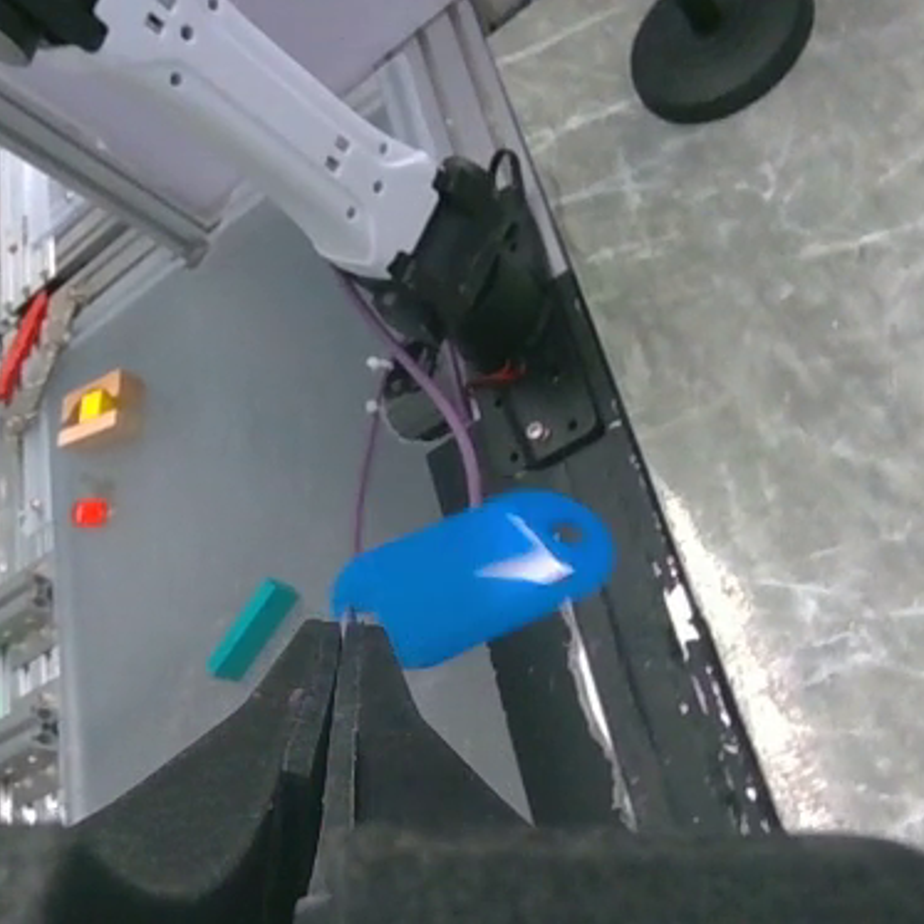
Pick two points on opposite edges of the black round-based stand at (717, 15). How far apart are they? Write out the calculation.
Actual size ≈ 10.2 cm
Opposite edges: (643, 22), (814, 8)
Apparent size = √((814 − 643)² + (22 − 8)²) = 172 px
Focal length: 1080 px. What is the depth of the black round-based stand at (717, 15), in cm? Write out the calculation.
Depth = focal length × actual size / apparent size = 1080 × 10.2 / 172 = 64.0 cm
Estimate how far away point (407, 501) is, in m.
0.684
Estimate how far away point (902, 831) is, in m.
0.460
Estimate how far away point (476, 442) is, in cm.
66.6
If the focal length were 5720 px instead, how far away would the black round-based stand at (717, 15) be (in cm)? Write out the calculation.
Depth = focal length × actual size / apparent size = 5720 × 10.2 / 172 = 339.2 cm
